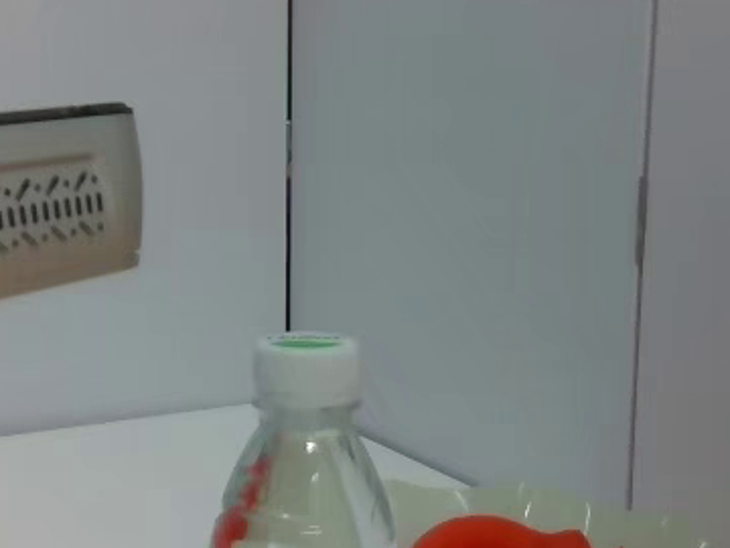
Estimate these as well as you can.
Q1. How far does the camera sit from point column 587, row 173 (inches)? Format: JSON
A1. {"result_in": 26.9}

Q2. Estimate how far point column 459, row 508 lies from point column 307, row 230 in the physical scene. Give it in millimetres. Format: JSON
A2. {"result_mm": 404}

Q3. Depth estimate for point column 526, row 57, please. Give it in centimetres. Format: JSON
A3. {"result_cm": 72.2}

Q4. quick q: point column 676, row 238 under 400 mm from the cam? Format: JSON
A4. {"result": false}

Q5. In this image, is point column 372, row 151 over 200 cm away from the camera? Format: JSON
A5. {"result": false}

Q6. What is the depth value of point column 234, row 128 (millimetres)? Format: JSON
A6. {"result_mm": 958}

